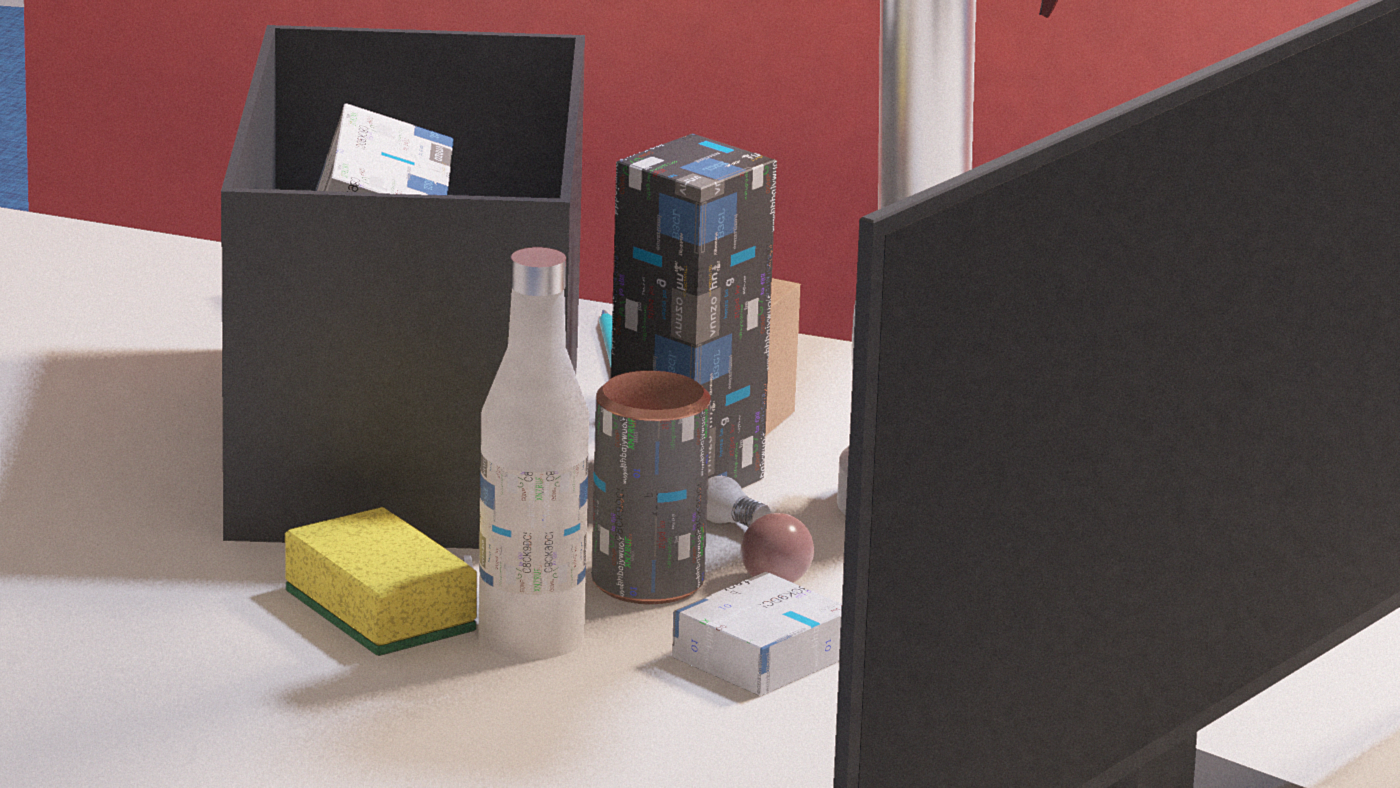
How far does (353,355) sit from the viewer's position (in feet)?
9.440

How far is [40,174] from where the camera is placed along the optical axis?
3747mm

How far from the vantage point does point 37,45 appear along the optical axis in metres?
3.707

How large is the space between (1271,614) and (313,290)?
2.013 ft

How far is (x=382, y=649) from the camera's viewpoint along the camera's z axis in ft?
9.138

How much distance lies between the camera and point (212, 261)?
334.0cm

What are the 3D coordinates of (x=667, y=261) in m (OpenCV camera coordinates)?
(-0.019, -0.079, 2.936)

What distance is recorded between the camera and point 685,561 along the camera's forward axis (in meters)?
2.854

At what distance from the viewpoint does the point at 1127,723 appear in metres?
2.499

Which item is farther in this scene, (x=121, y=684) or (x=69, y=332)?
(x=69, y=332)

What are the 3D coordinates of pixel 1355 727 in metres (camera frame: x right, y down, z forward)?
(0.363, 0.185, 2.742)

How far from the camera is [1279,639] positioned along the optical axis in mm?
2606

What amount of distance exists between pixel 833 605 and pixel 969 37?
1.082ft

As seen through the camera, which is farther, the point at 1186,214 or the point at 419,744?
the point at 419,744

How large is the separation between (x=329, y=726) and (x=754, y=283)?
43.2 cm

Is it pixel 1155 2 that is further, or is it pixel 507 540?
pixel 1155 2

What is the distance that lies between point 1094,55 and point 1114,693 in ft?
3.370
